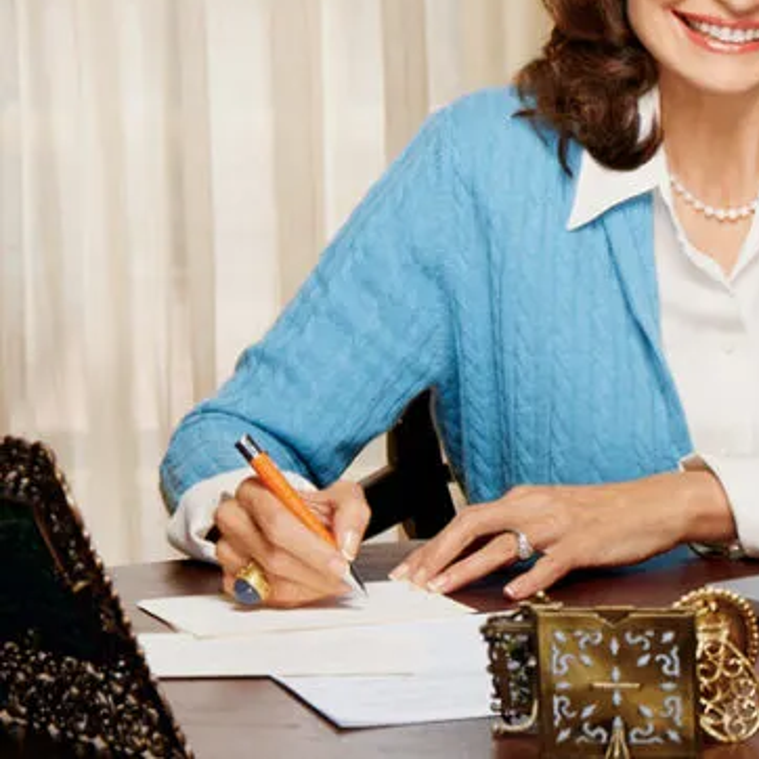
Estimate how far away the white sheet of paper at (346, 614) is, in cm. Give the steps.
Endpoints: (158, 620), (448, 597)
Real size ≈ 17.8 cm
Apparent size = √((448 − 158)² + (620 − 597)²) = 291 px
Focal length ≈ 4710 px
Depth = focal length × real size ÷ apparent size = 4710 × 17.8 ÷ 291 = 288.1 cm
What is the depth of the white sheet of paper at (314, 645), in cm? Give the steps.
Endpoints: (146, 660), (483, 643)
Real size ≈ 19.8 cm
Apparent size = √((483 − 146)² + (660 − 643)²) = 337 px
Depth = focal length × real size ÷ apparent size = 4710 × 19.8 ÷ 337 = 276.7 cm
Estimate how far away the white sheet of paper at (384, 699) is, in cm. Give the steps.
Endpoints: (281, 686), (491, 680)
Real size ≈ 11.8 cm
Apparent size = √((491 − 281)² + (686 − 680)²) = 210 px
Depth = focal length × real size ÷ apparent size = 4710 × 11.8 ÷ 210 = 264.7 cm
